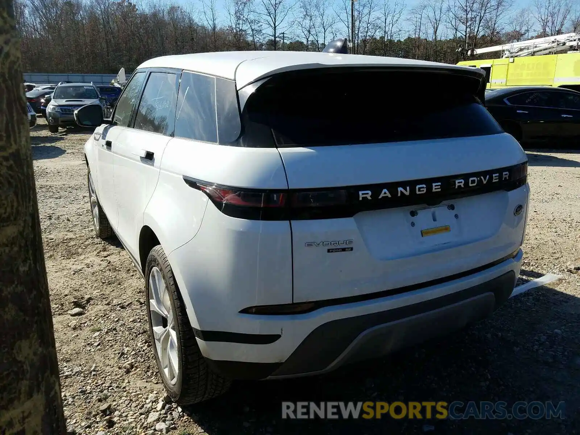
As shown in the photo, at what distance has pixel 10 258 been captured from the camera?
128 cm

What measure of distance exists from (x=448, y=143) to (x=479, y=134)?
0.32 metres

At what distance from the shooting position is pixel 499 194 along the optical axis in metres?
2.53

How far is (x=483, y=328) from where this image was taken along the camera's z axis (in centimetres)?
344

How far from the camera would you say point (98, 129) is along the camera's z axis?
4.36 m

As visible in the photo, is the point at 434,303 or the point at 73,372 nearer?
the point at 434,303

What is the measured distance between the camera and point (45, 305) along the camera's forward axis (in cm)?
140

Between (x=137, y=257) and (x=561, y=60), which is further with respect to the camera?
(x=561, y=60)

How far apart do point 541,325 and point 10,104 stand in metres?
3.59

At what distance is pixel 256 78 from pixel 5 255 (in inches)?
50.7

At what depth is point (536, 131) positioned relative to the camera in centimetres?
1197

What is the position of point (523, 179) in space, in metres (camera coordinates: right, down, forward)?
(1.34, -0.21, 2.69)

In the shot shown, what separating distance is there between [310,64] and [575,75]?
17863 millimetres

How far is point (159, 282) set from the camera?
263 cm

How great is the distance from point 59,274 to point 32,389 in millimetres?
3447

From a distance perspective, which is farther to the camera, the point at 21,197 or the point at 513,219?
the point at 513,219

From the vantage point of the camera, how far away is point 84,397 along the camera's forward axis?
108 inches

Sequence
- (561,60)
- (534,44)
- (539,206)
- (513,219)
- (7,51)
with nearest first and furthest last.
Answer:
(7,51) < (513,219) < (539,206) < (561,60) < (534,44)

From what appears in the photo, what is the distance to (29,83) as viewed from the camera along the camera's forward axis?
3269cm

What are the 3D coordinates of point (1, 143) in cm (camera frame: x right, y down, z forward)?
(-76, -20, 124)

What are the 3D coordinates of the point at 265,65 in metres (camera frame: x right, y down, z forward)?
(-0.12, -0.72, 2.23)

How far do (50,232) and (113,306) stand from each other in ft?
8.32

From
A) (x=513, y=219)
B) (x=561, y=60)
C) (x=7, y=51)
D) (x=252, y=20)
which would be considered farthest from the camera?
(x=252, y=20)
